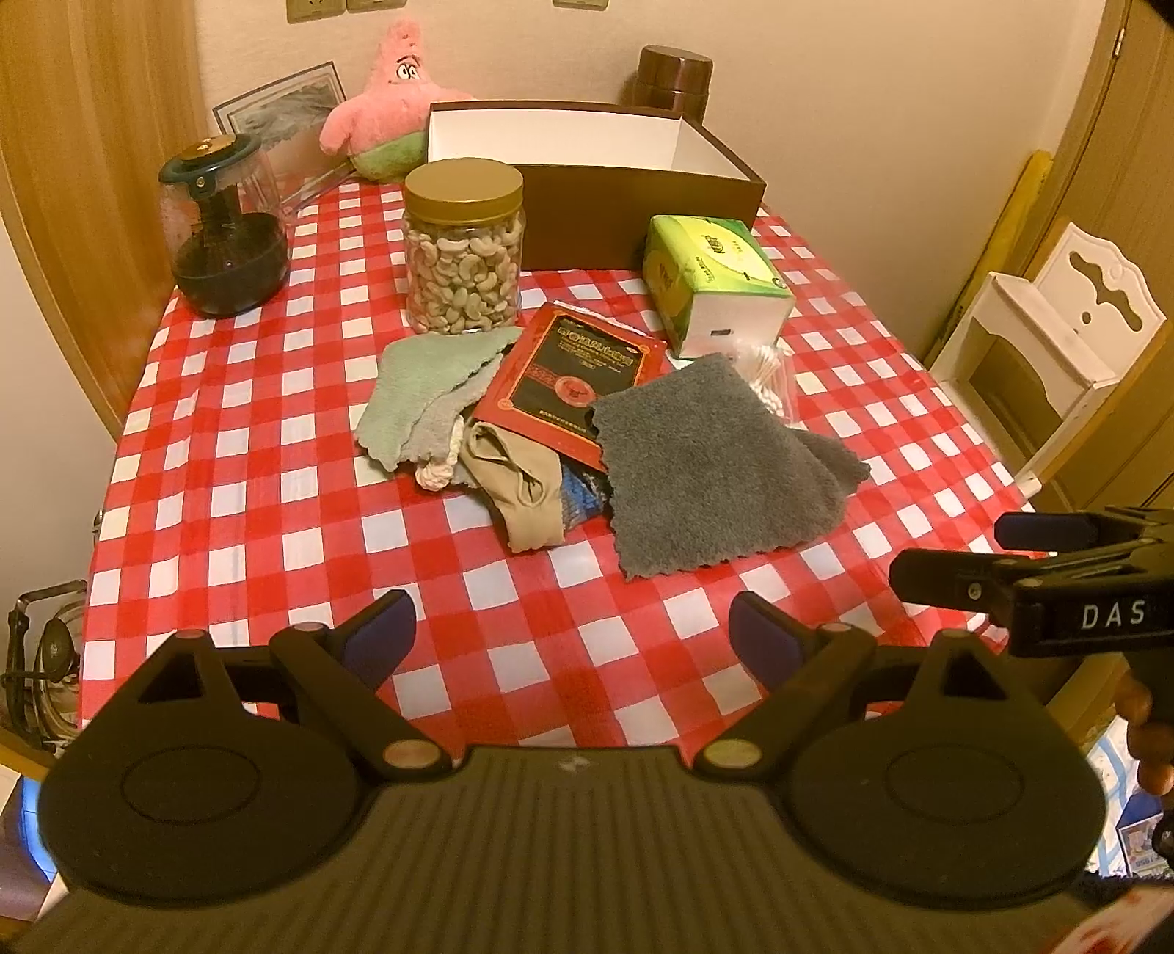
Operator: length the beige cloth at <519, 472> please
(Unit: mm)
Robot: Around 83 millimeters
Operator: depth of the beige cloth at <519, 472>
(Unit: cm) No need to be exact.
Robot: Around 33 centimeters
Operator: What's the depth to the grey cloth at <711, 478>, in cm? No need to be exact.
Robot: Around 35 centimeters
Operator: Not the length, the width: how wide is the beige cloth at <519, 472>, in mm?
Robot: Around 49 millimeters
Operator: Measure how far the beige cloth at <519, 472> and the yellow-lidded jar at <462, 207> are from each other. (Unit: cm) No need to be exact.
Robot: Around 20 centimeters
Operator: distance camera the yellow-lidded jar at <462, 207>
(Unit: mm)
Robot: Around 356 millimeters
